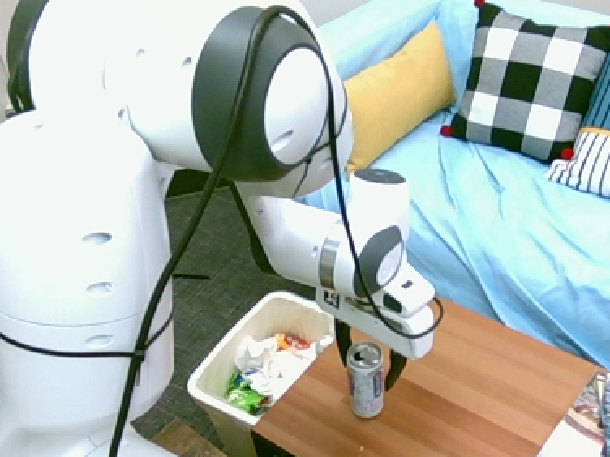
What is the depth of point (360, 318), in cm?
95.3
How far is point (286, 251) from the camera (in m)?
0.78
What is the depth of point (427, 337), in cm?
90.5
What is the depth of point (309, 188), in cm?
59.0
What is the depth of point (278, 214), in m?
0.76
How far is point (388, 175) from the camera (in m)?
0.81
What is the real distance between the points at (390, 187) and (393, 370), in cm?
29.6
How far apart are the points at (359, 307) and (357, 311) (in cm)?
1.0
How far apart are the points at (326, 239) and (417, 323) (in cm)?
19.1
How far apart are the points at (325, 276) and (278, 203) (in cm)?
10.2
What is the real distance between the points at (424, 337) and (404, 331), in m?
0.03
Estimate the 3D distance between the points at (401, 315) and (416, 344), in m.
0.05
